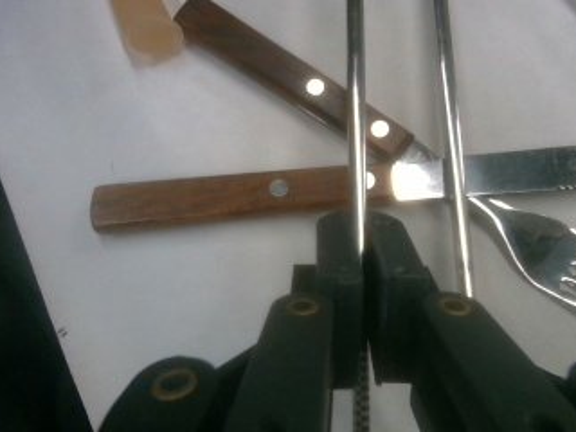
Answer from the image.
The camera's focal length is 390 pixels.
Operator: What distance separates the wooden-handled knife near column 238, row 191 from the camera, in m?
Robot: ~0.126 m
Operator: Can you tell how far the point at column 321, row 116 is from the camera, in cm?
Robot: ~13.4 cm
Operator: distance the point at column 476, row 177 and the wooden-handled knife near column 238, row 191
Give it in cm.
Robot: ~7.7 cm
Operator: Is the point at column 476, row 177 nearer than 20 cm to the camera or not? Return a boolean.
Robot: true
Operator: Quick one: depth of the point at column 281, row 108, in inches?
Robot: ~5.7 in
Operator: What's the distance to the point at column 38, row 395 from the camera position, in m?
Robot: ~0.187 m
